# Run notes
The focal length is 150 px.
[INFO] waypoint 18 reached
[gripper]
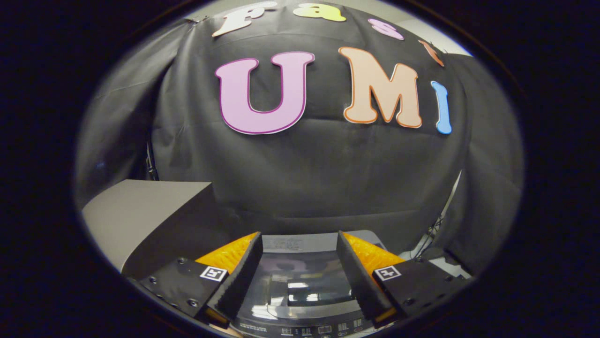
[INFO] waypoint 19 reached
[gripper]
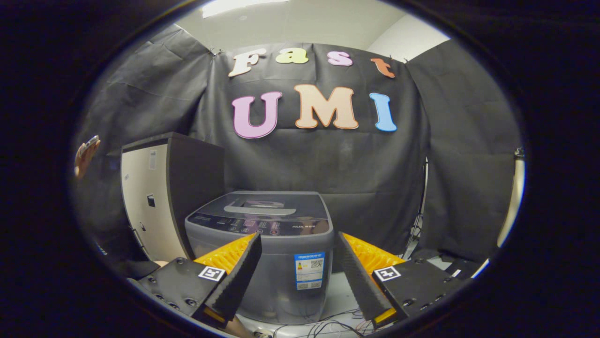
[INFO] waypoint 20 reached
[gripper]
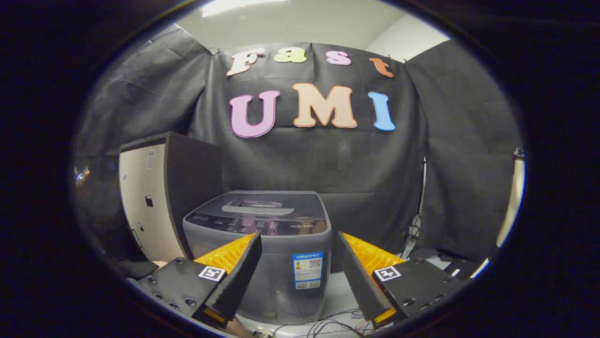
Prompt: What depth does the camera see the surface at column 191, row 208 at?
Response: The range from the camera to the surface at column 191, row 208 is 353 millimetres.

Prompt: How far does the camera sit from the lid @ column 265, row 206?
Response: The distance from the camera to the lid @ column 265, row 206 is 435 millimetres.

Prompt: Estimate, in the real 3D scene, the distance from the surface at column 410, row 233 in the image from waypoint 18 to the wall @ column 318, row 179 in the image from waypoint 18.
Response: Between the surface at column 410, row 233 in the image from waypoint 18 and the wall @ column 318, row 179 in the image from waypoint 18, the distance is 663 millimetres.

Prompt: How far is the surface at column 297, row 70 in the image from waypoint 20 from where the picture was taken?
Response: The scene depth at the surface at column 297, row 70 in the image from waypoint 20 is 713 millimetres.

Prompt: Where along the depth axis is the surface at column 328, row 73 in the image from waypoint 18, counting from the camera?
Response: The surface at column 328, row 73 in the image from waypoint 18 has a depth from the camera of 331 millimetres.

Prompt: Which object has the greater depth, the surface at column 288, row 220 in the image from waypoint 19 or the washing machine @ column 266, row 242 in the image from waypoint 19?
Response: Between the surface at column 288, row 220 in the image from waypoint 19 and the washing machine @ column 266, row 242 in the image from waypoint 19, the greater distance from the camera belongs to the surface at column 288, row 220 in the image from waypoint 19.

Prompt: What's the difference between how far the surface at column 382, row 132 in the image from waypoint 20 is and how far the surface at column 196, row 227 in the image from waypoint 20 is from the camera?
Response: Relative to the surface at column 196, row 227 in the image from waypoint 20, the surface at column 382, row 132 in the image from waypoint 20 is further back by 484 millimetres.

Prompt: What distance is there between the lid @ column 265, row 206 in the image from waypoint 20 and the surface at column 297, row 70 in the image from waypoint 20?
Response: The real-world distance between the lid @ column 265, row 206 in the image from waypoint 20 and the surface at column 297, row 70 in the image from waypoint 20 is approximately 872 millimetres.

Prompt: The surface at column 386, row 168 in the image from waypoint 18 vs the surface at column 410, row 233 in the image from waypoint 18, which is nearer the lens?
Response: Comparing how far the surface at column 386, row 168 in the image from waypoint 18 and the surface at column 410, row 233 in the image from waypoint 18 are from the camera, the nearer is the surface at column 386, row 168 in the image from waypoint 18.

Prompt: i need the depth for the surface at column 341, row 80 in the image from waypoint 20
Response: The surface at column 341, row 80 in the image from waypoint 20 appears at a camera distance of 724 millimetres.

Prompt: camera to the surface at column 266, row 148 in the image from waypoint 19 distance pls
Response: Measured from the camera, the surface at column 266, row 148 in the image from waypoint 19 is 767 millimetres away.

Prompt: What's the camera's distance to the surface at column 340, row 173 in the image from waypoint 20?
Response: The surface at column 340, row 173 in the image from waypoint 20 is at a depth of 758 millimetres.

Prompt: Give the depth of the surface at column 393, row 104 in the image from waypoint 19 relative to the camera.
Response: Seen from the camera, the surface at column 393, row 104 in the image from waypoint 19 lies at a depth of 753 millimetres.

